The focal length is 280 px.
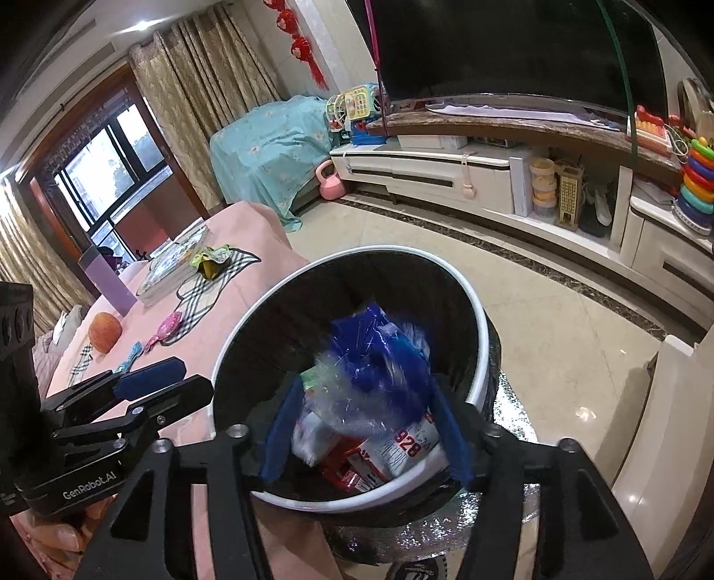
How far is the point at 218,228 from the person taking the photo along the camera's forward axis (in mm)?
546

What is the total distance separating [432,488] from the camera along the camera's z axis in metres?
0.113

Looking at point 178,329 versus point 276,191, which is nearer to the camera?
point 178,329

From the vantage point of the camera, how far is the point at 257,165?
139.8 centimetres

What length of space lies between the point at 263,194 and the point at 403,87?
1.014m

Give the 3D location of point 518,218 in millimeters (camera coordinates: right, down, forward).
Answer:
(533, -302, 802)

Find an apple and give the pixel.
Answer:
[105,333]

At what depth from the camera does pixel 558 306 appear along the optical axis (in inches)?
25.83

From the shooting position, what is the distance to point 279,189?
1.513 metres

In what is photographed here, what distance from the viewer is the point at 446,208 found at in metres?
1.107

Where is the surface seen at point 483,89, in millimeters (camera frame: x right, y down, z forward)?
(442, -798, 699)

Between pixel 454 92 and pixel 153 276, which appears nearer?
pixel 153 276

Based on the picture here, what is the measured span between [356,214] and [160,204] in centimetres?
318.5

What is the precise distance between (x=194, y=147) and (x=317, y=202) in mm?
1315

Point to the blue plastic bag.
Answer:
(379, 357)

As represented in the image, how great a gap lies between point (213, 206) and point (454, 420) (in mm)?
2641

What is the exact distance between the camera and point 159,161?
260.3cm

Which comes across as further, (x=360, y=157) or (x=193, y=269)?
(x=360, y=157)

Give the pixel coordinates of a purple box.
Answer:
(107, 281)

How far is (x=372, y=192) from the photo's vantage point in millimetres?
1528
